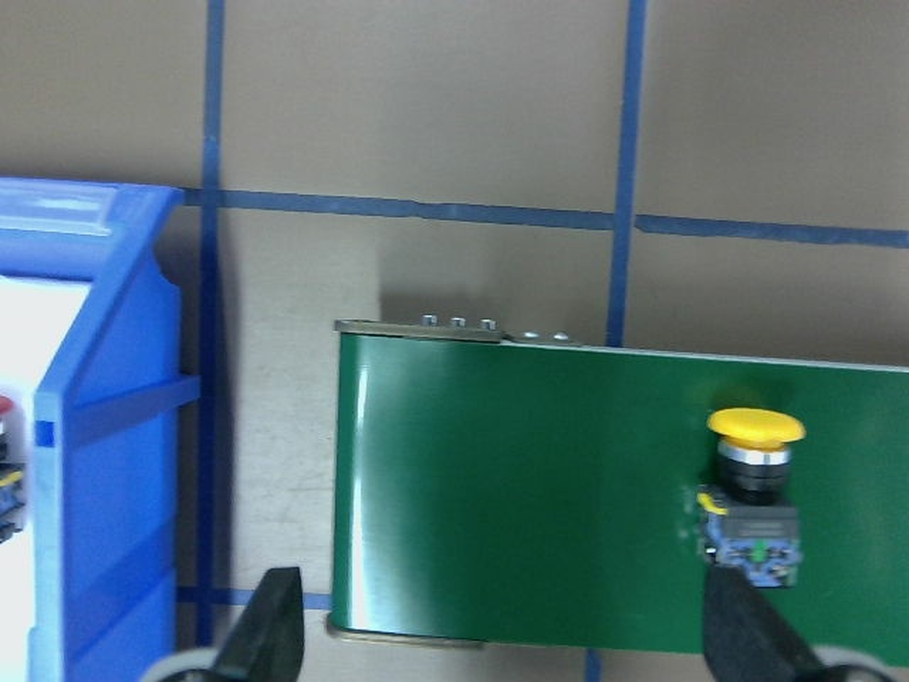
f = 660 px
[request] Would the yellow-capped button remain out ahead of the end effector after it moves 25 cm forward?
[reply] No
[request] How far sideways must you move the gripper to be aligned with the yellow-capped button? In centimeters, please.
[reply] 12.7 cm to the right
